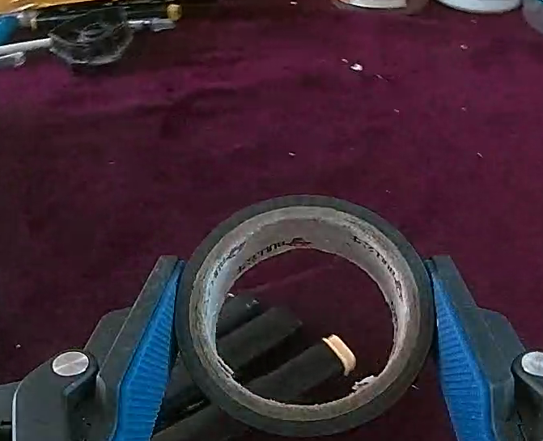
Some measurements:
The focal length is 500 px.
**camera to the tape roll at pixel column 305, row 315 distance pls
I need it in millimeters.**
181 millimeters

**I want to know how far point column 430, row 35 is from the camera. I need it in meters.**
0.322 meters

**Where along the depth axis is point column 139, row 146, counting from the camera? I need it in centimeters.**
25.9 centimeters

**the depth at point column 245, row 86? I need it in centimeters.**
29.2 centimeters

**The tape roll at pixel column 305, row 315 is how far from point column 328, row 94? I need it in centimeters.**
14.7 centimeters

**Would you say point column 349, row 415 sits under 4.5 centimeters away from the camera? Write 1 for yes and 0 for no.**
0

